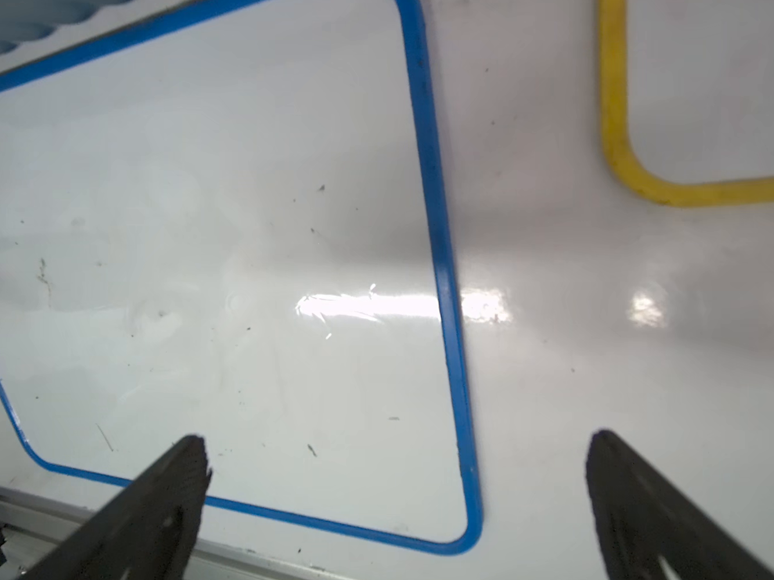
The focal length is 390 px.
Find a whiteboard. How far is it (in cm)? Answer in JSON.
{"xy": [209, 241], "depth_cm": 16.6}
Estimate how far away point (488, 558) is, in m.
0.166
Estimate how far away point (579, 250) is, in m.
0.122
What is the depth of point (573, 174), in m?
0.117
